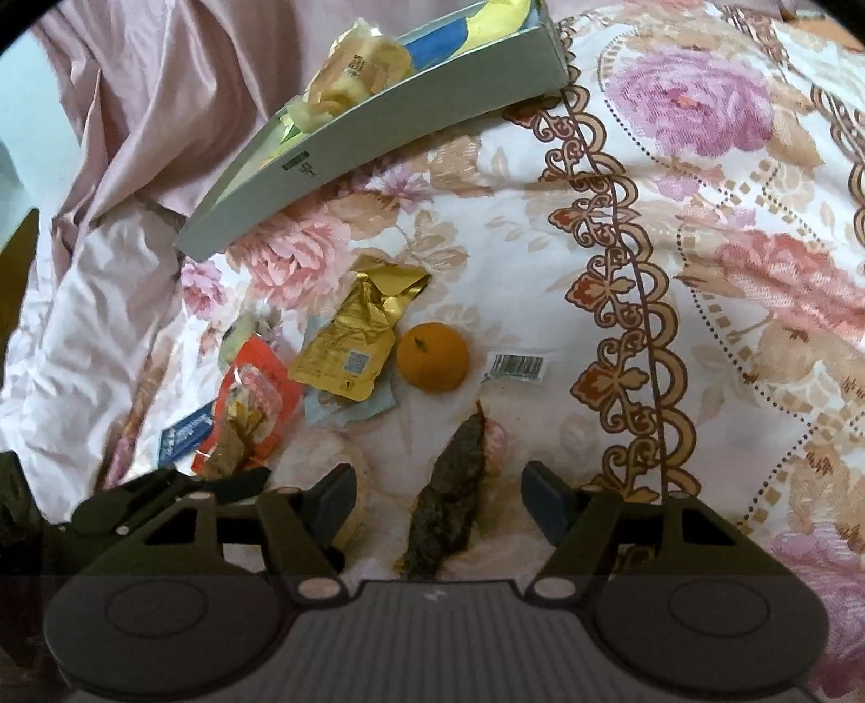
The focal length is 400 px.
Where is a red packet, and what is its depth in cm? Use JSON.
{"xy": [257, 386], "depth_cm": 26.9}
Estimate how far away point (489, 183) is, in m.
0.22
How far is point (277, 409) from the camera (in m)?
0.25
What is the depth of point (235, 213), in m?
0.26
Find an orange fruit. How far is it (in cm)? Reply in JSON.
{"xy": [431, 352], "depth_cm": 19.1}
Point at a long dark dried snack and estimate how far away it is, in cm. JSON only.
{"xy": [446, 511], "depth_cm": 15.6}
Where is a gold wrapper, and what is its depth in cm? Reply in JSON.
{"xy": [344, 362], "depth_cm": 22.3}
